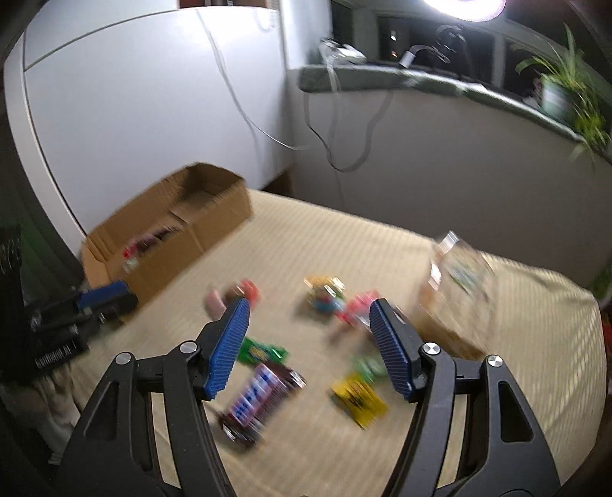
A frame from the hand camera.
Operator: Between the spot at pixel x=324, y=399 and the spot at pixel x=280, y=356, what's closest to the camera?
Robot: The spot at pixel x=324, y=399 is closer.
Operator: please estimate depth for the spot at pixel x=373, y=127
Use cm.
Robot: Approximately 53.3 cm.
Operator: Tell me how far into the scene the spot at pixel x=216, y=163 sits, measured from the camera. Use cm.
Robot: It's 49.3 cm away.
Operator: Find the depth of the spot at pixel x=223, y=324. Use cm.
Robot: Looks like 8.8 cm.
Operator: how far away is the spot at pixel x=223, y=324 from the spot at pixel x=280, y=356
Use cm.
Robot: 13.1 cm or so.
